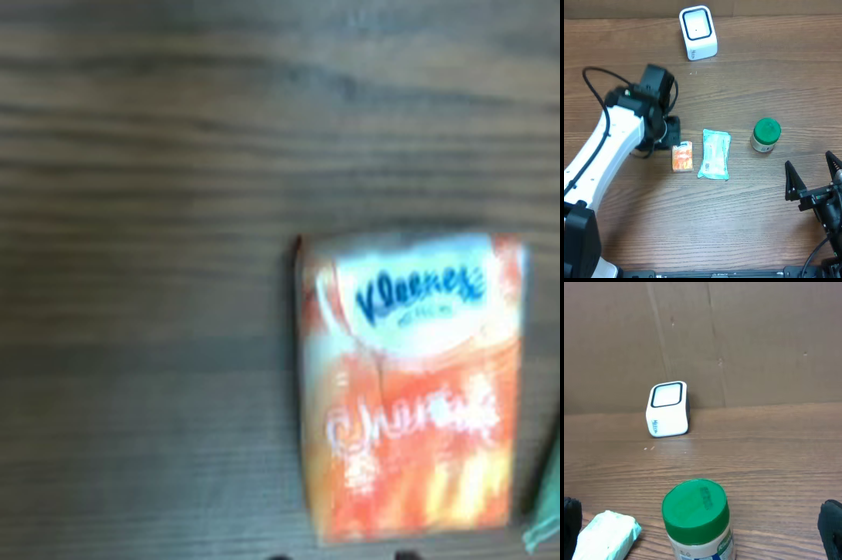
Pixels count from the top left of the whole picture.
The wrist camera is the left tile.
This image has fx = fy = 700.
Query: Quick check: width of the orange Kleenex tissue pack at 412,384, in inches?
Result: 2.1 inches.
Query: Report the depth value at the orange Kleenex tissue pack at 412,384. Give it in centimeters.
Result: 16.5 centimeters.
